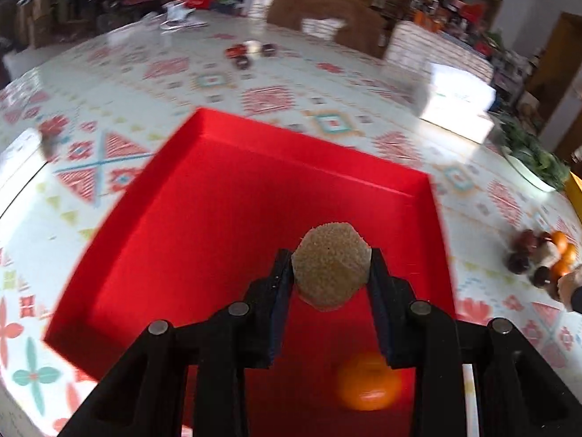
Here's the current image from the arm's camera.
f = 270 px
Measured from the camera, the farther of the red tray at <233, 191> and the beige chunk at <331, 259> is the red tray.
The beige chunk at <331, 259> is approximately 3.5 cm in width.
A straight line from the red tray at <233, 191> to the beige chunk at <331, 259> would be 14.1 cm long.
